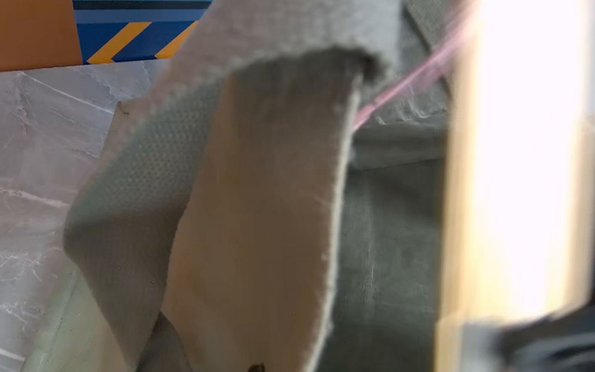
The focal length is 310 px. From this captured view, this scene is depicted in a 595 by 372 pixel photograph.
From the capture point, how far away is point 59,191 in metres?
0.30

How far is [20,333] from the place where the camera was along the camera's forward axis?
0.24 m

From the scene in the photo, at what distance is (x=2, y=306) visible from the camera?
240mm

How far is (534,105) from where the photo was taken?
7.4 cm

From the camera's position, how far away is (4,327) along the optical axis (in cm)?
23.5

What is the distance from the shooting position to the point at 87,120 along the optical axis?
34.3 centimetres

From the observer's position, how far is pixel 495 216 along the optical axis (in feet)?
0.27

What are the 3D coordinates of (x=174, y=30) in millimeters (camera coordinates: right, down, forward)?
(-161, -188, 405)

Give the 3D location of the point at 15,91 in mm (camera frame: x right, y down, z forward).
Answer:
(-307, -95, 321)

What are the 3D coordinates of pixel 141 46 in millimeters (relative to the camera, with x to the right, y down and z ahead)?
(-203, -167, 398)

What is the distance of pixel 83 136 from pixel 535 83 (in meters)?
0.39

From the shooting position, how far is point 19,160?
294 mm

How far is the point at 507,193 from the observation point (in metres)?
0.08

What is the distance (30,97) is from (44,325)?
0.23 meters

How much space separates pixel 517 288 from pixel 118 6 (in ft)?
1.38

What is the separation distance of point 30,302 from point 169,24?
0.33 metres

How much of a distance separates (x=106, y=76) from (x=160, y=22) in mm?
92
